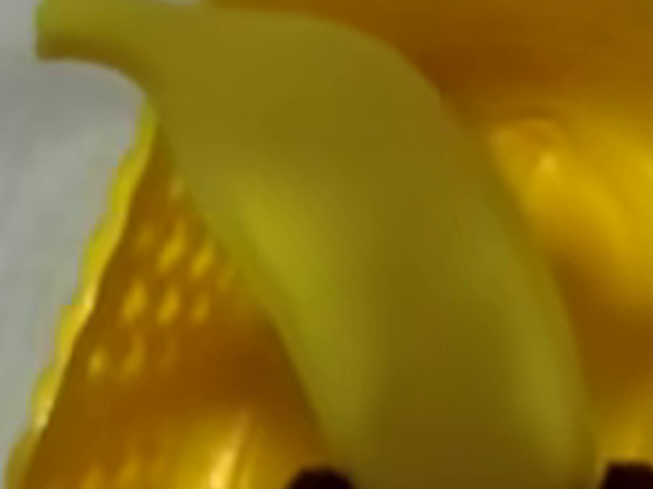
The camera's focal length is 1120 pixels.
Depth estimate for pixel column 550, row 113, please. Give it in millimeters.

about 297 mm

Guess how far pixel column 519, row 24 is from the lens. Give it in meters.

about 0.248 m

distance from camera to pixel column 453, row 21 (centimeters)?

about 24.4 cm

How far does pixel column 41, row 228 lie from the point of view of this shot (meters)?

about 0.303 m

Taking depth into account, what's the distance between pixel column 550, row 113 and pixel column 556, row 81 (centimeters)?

about 1.8 cm

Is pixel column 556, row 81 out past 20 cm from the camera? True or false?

true

